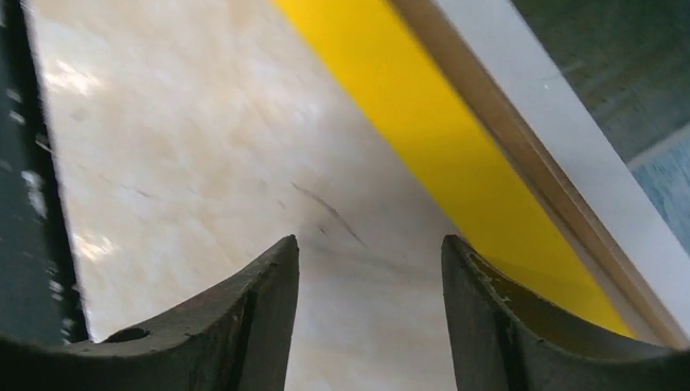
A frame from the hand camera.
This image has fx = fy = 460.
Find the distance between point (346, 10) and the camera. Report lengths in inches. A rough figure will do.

5 in

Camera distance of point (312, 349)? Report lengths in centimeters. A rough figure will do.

18 cm

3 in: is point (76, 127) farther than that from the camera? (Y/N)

Y

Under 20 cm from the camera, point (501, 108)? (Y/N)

Y

